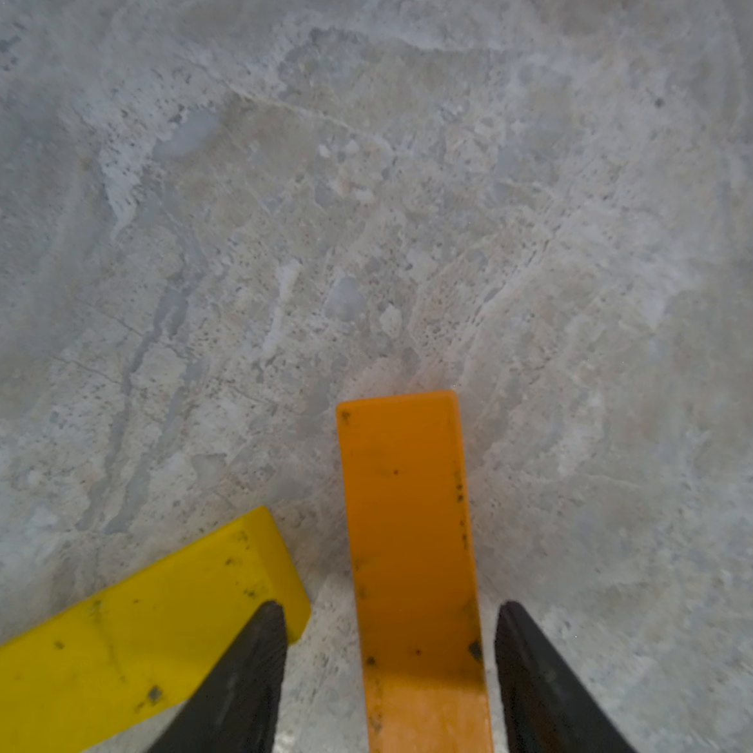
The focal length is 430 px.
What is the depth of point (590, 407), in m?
0.110
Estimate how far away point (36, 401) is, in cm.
11.9
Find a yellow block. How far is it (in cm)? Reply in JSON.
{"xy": [124, 654], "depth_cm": 10.2}
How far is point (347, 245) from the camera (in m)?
0.114
